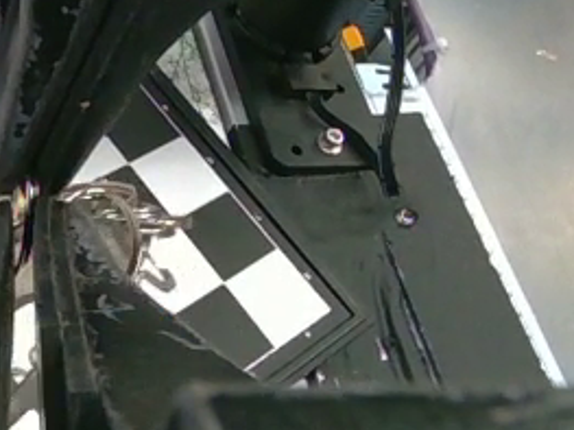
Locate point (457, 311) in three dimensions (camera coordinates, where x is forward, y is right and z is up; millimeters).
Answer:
(500, 78, -45)

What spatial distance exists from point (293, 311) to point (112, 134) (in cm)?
11.6

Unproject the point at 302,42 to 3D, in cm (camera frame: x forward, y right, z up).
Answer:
(52.0, 0.7, 9.3)

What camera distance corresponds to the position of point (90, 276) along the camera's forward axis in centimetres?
10.6

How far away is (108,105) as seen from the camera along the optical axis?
0.133 meters

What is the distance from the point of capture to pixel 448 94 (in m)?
0.585

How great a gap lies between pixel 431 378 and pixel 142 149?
170 millimetres

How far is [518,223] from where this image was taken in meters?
0.552

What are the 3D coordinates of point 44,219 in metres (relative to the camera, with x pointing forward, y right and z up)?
(0.137, -0.036, -0.001)

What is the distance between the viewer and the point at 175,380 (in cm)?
8.0

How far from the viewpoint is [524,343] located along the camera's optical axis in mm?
507

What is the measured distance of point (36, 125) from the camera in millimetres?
133

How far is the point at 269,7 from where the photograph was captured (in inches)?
20.02

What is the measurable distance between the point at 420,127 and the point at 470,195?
0.149 feet

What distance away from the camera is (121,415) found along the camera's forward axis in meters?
0.066
